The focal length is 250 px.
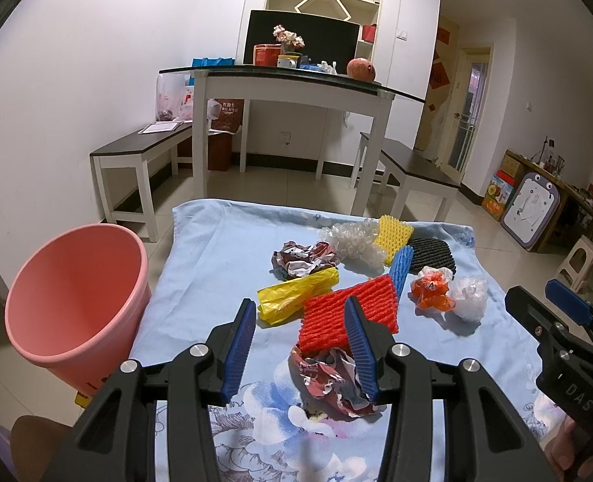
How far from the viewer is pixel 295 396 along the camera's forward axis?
0.180 m

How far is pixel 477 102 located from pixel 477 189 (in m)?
1.265

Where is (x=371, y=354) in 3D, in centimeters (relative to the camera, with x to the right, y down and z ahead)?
(2.6, 3.9, 7.7)

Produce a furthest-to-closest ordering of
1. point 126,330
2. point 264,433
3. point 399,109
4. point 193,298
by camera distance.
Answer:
point 399,109 > point 193,298 > point 126,330 > point 264,433

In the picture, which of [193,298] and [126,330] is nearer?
[126,330]

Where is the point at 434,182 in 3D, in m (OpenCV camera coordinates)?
(0.599, -0.255, 0.930)

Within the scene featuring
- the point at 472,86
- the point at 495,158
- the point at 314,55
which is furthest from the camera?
the point at 472,86

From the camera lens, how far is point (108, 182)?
94.5 cm

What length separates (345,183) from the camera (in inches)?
75.74

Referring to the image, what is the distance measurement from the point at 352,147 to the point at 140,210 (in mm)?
1637

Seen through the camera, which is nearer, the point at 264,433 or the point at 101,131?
the point at 264,433

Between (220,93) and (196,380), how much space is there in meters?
0.799

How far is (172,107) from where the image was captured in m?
1.330

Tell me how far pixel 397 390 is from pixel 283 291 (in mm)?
186

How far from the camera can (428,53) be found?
1370mm

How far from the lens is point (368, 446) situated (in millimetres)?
141

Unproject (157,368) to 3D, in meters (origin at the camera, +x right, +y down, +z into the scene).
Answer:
(-0.049, 0.045, 0.069)

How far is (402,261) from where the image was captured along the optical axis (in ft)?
0.825

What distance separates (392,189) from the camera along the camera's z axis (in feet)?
6.630

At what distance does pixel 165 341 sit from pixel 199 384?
0.169 m

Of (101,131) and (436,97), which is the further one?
(436,97)

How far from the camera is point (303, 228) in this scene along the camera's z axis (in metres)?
0.391

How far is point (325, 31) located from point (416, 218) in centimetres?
145.0
